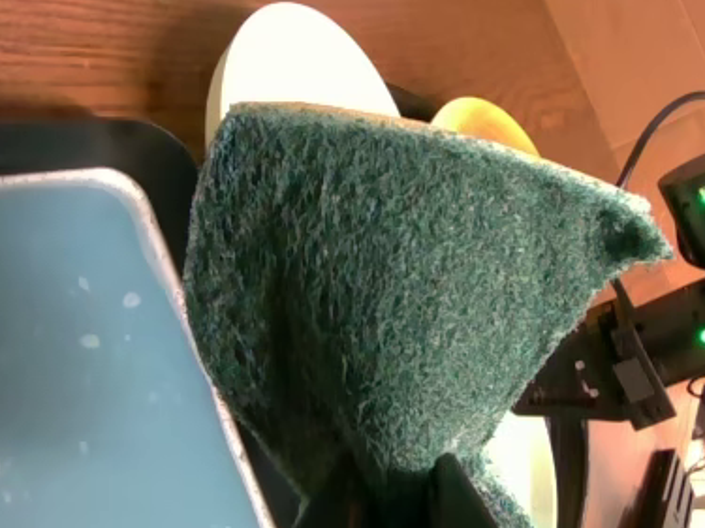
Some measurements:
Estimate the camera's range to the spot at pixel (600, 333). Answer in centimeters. Roughly 38 cm
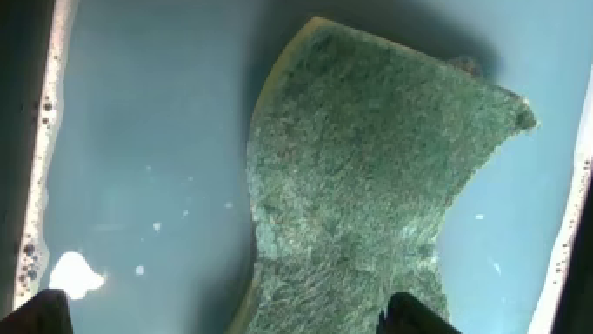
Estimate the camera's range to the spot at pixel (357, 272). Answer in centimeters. Roughly 16 cm
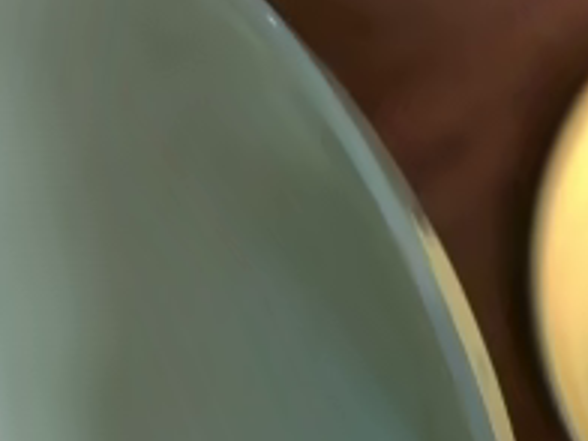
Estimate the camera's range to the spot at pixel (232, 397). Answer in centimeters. Roughly 12 cm
